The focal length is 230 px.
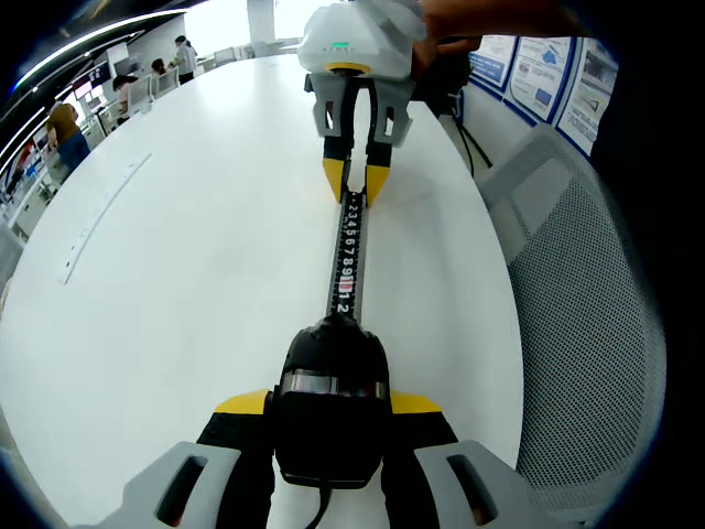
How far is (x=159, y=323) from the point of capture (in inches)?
6.29

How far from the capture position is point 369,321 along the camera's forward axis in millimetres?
175

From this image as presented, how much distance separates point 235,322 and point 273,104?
1.567ft

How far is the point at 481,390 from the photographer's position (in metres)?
0.150

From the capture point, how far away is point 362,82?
154 mm

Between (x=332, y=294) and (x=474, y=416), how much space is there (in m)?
0.153

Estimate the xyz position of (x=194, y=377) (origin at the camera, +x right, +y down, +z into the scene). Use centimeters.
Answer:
(-11.1, 7.5, 14.3)

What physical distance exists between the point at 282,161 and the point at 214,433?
295mm

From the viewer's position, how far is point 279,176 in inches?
9.96

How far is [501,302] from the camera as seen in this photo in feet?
0.622

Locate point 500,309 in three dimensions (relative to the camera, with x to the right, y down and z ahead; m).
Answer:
(0.157, 0.029, 0.186)

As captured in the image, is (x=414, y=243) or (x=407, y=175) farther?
(x=407, y=175)

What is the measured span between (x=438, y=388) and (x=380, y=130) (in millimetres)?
212

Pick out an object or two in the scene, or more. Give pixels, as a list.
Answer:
- grey mesh chair (574, 332)

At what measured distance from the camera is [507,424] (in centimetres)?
13.3

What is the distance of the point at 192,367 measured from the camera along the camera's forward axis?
0.147 meters

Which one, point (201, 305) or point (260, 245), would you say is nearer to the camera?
point (201, 305)

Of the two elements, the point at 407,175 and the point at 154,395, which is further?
the point at 407,175
